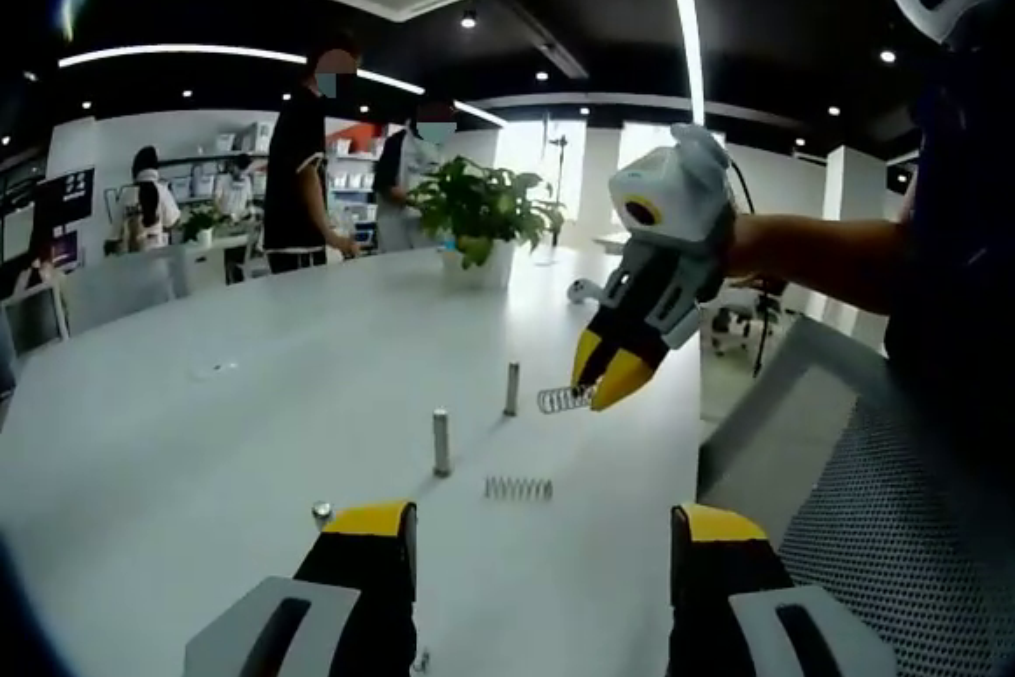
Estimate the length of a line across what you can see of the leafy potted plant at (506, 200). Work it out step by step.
True size ≈ 26.4 cm
Opposite edges: (448, 244), (540, 176)
Size in the image = √((540 − 448)² + (244 − 176)²) = 114 px
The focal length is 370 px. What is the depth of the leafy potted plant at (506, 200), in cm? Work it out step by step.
Depth = focal length × true size ÷ size in the image = 370 × 26.4 ÷ 114 = 85.7 cm
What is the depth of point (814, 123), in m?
3.201
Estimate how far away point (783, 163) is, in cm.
407.4
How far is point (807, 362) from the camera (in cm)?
26.8
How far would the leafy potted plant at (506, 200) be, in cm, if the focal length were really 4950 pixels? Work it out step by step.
Depth = focal length × true size ÷ size in the image = 4950 × 26.4 ÷ 114 = 1146.3 cm
